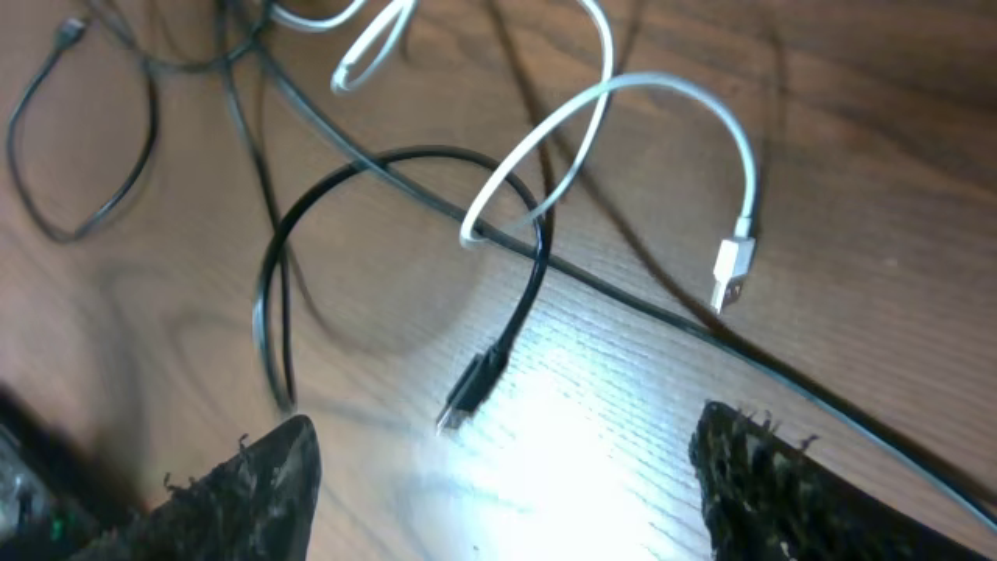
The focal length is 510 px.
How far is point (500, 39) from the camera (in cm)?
22.2
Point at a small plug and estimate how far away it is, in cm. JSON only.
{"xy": [736, 254], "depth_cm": 18.3}
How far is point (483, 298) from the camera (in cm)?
23.5
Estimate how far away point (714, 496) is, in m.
0.092
